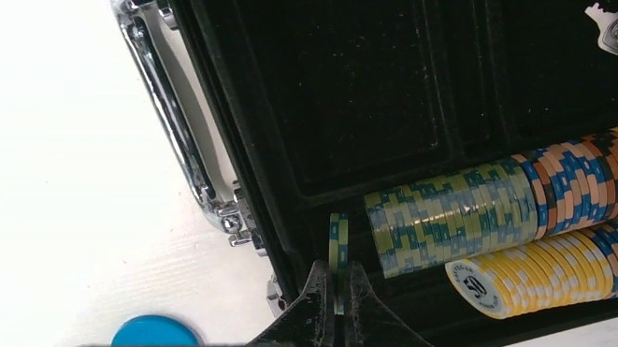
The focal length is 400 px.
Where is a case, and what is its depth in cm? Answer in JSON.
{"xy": [378, 93], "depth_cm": 17.7}
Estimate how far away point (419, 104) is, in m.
0.18
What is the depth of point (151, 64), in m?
0.17
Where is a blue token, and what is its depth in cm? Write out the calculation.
Position in the image: (150, 329)
Edges: (119, 330), (192, 330)
Size in pixels = 192 - 119 = 73 px
Real size ≈ 4.2 cm
Depth = focal length * real size / size in pixels = 400 * 4.2 / 73 = 23.0 cm
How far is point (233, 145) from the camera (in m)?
0.16
